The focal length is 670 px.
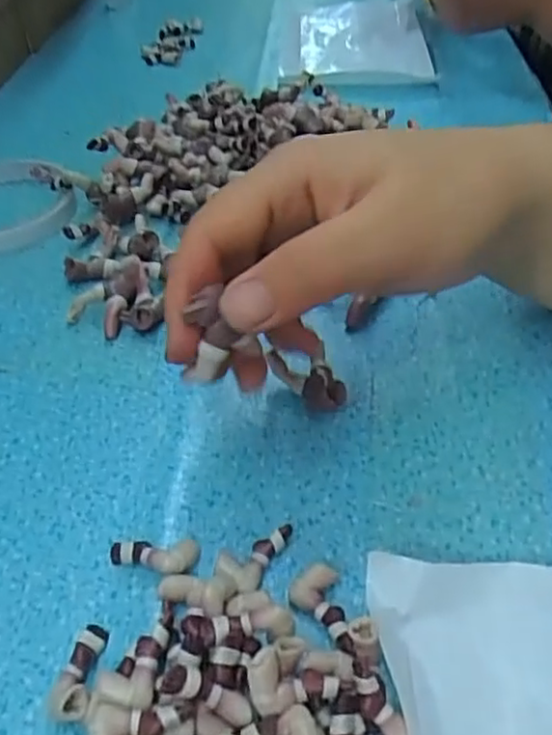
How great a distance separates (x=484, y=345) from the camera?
30.1 centimetres

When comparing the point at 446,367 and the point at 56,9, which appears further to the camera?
the point at 56,9

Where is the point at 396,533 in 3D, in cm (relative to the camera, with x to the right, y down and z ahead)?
(4.1, 5.8, 23.7)

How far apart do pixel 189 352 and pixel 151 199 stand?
199 millimetres

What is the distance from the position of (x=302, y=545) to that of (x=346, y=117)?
273 mm

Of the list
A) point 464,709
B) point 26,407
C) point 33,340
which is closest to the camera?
point 464,709

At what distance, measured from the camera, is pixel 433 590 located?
0.698 feet

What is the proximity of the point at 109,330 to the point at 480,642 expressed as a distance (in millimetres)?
197

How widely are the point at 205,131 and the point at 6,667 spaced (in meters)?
0.303

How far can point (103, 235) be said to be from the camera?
353 mm

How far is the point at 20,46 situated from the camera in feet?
1.892

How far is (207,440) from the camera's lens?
0.878ft

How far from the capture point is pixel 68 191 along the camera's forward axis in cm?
38.4

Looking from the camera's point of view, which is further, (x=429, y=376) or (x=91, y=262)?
(x=91, y=262)

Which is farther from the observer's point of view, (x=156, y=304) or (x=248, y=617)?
(x=156, y=304)

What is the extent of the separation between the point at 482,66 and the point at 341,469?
0.408 m

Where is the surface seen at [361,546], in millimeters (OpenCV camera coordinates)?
(29, 61, 234)

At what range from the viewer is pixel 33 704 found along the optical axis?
199 mm

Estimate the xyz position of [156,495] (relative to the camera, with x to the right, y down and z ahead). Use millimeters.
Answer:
(-44, 47, 248)

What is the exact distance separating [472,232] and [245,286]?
2.78 inches

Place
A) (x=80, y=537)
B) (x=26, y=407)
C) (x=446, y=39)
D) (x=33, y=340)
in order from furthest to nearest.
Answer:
(x=446, y=39)
(x=33, y=340)
(x=26, y=407)
(x=80, y=537)

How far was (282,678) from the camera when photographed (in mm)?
191

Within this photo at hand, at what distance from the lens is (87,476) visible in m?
0.256
